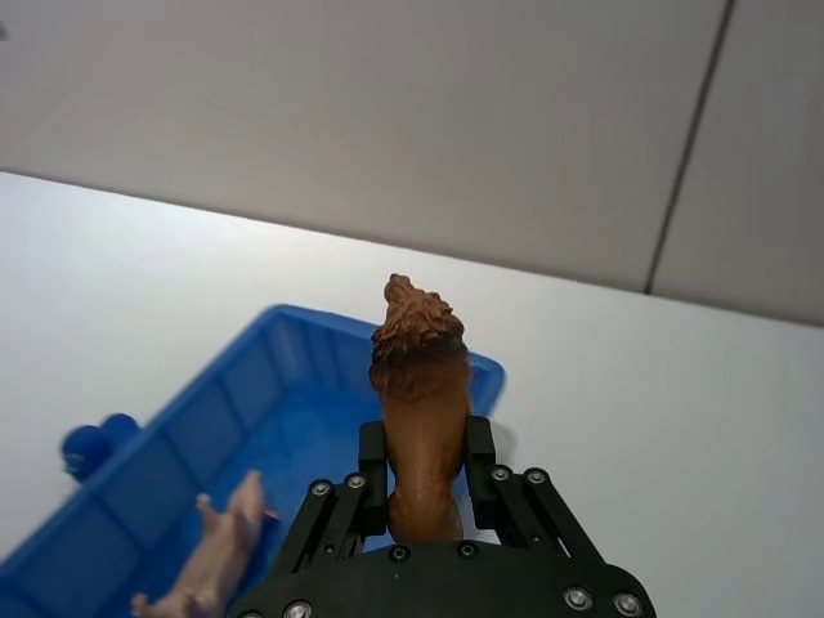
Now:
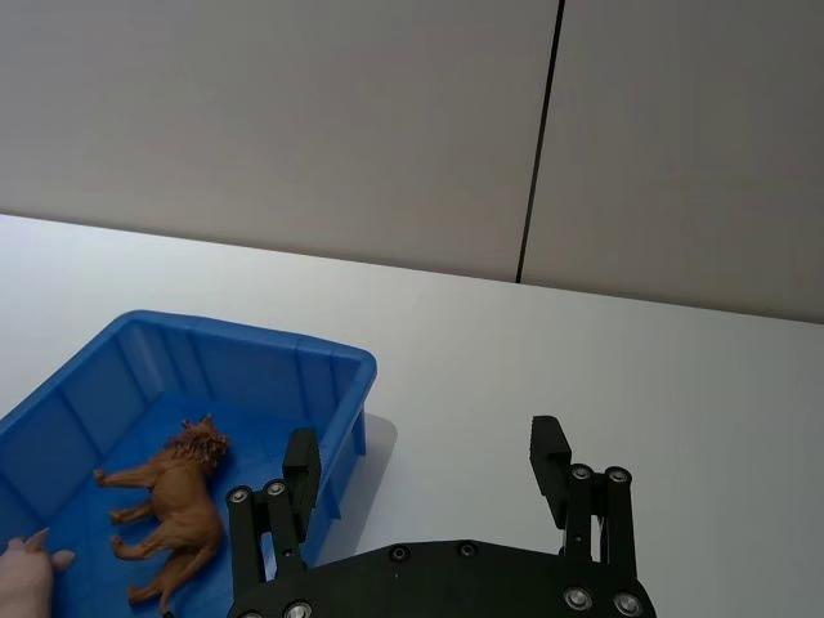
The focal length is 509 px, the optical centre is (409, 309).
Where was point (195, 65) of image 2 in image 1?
[338, 70]
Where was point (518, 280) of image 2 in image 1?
[647, 290]
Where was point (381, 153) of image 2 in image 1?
[513, 157]
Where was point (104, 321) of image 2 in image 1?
[247, 307]
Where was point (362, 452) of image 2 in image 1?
hidden
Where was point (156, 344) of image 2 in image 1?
[296, 336]
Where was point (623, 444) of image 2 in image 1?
[765, 483]
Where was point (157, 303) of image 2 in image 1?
[292, 293]
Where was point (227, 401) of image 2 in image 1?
[354, 393]
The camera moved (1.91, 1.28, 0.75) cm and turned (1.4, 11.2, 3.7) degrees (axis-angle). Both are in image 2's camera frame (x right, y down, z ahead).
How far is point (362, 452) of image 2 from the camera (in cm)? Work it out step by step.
Match in image 1: hidden, so can't triangulate
Depth by eye: about 32.7 cm
